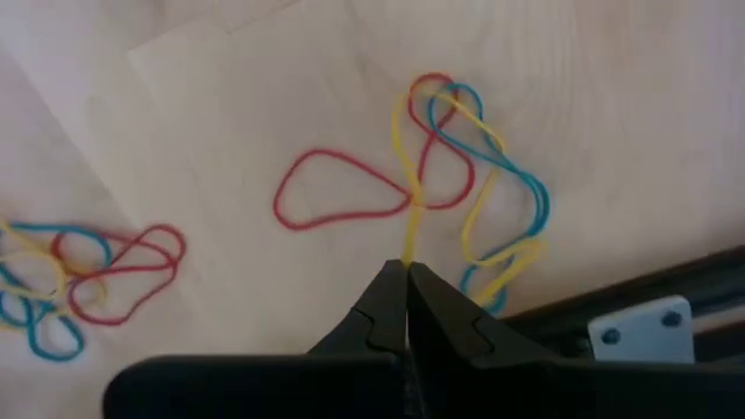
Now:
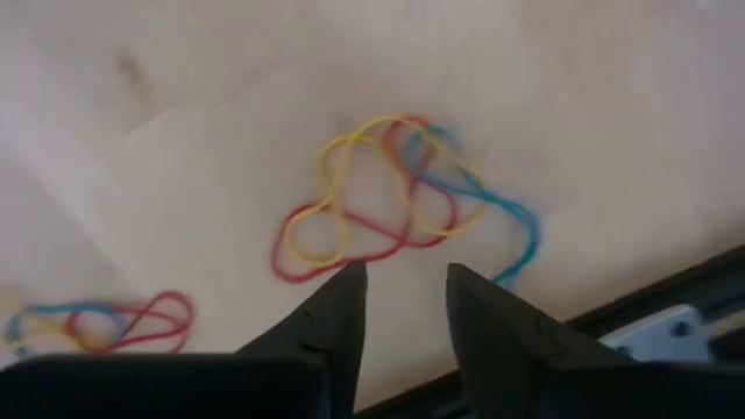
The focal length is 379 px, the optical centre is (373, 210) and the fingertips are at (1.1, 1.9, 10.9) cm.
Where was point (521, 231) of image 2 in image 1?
[531, 204]
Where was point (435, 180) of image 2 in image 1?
[454, 141]
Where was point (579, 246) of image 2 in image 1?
[585, 226]
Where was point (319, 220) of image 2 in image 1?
[328, 169]
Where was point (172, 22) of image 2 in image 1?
out of view
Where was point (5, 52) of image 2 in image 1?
out of view
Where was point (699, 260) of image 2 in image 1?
[699, 255]
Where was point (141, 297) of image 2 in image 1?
[132, 226]
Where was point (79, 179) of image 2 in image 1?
[77, 94]
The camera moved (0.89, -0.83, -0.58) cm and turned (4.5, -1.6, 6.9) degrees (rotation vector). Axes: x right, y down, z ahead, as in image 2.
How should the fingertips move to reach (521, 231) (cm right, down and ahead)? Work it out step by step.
Match in image 1: (531, 204)
Lens distortion: small
Corrected for the turn = (531, 204) rotated by (-4.5, 1.6, -6.9) degrees = (543, 214)
Shift in x = 543 - 521 = 22 px
Pixels from centre = 543 - 373 = 170 px
Depth = (focal length × move right - pixels from centre × move ahead) / shift = (379 × 0.89 - 170 × (-0.58)) / 22 = (337.31 - (-98.6)) / 22 = 435.91 / 22 = 19.8 cm
Right of the camera = (x - centre x) × depth / focal length = (521 - 373) × 19.8 / 379 = 7.7 cm
Down from the camera = (y - centre y) × depth / focal length = (231 - 210) × 19.8 / 379 = 1.1 cm
Offset = (right, down, depth) - fingertips = (7.7, 1.1, 19.8) - (1.1, 1.9, 10.9) = (6.6, -0.8, 8.9) cm
Between the fingers? no
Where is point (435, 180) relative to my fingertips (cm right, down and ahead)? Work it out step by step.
Match in image 1: (454, 141)
Lens distortion: small
Corrected for the turn = (454, 141) rotated by (-4.5, 1.6, -6.9) degrees = (457, 161)
Shift in x = 457 - 435 = 22 px
Pixels from centre = 457 - 373 = 84 px
Depth = (focal length × move right - pixels from centre × move ahead) / shift = (379 × 0.89 - 84 × (-0.58)) / 22 = (337.31 - (-48.72)) / 22 = 386.03 / 22 = 17.5 cm
Right of the camera = (x - centre x) × depth / focal length = (435 - 373) × 17.5 / 379 = 2.9 cm
Down from the camera = (y - centre y) × depth / focal length = (180 - 210) × 17.5 / 379 = -1.4 cm
Offset = (right, down, depth) - fingertips = (2.9, -1.4, 17.5) - (1.1, 1.9, 10.9) = (1.8, -3.3, 6.6) cm
Between the fingers? no
